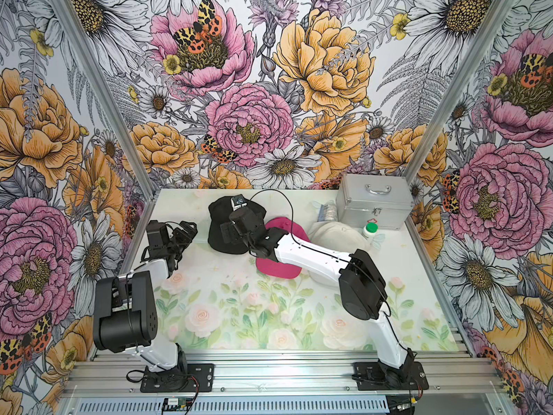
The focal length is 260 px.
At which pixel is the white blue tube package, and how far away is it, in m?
(328, 212), 1.135 m
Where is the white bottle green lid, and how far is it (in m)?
(371, 229), 0.982 m
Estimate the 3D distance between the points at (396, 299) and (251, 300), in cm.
50.4
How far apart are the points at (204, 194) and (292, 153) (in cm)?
45.6
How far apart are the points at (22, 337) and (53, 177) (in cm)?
39.6
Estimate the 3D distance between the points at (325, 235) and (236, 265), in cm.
35.1
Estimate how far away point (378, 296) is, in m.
0.574
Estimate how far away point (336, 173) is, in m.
1.209
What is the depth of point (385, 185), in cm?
102.9
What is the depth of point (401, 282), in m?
0.949
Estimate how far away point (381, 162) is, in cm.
115.9
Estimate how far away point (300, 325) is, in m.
0.862
